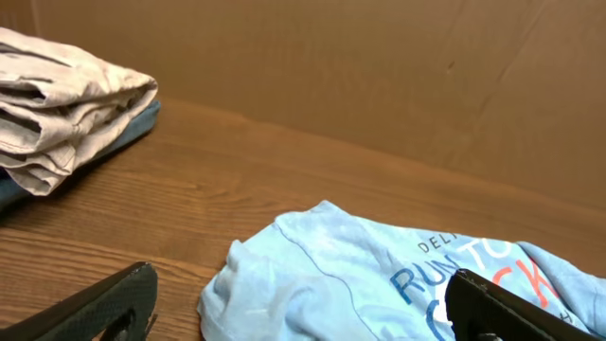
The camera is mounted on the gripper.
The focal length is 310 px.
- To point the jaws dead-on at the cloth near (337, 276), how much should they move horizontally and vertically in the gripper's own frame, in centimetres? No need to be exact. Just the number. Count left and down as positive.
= -3, 17
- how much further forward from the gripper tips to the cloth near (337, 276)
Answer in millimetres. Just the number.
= 168
